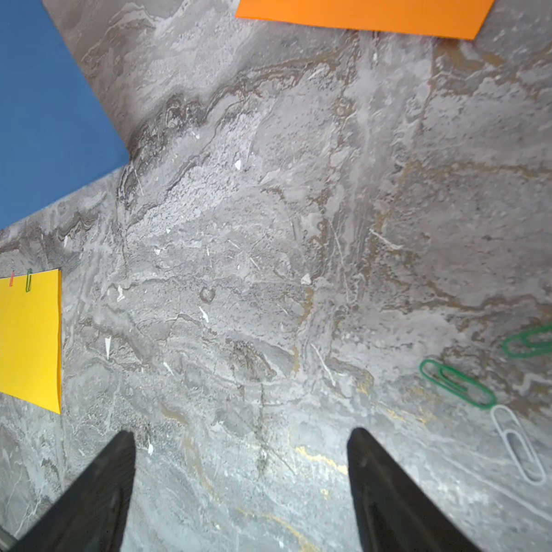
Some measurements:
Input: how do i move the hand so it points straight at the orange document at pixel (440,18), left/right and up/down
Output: 0.09 m right and 0.12 m up, roughly.
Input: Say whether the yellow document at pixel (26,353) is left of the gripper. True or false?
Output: True.
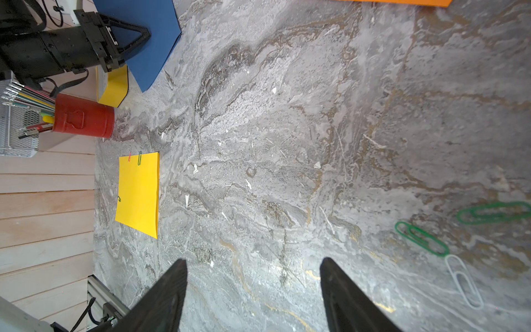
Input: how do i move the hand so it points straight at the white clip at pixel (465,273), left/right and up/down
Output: 0.12 m right and 0.02 m down, roughly.
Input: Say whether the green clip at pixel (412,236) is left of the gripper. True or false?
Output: False.
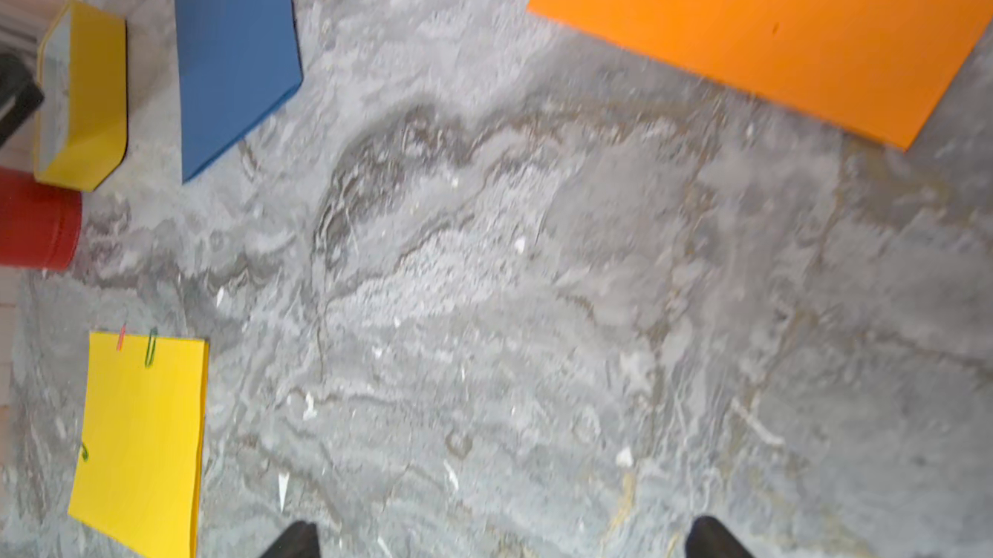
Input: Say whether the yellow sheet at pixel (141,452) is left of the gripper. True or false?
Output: True.
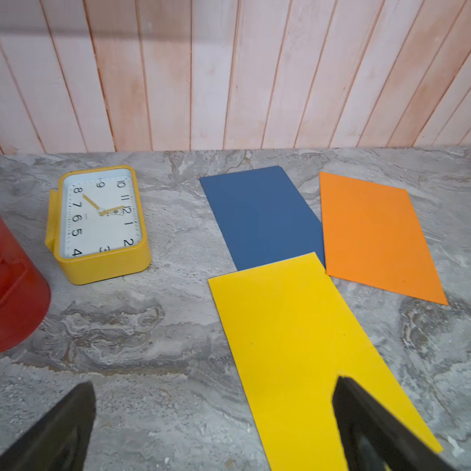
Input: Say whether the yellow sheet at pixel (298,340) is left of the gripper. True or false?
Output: False.
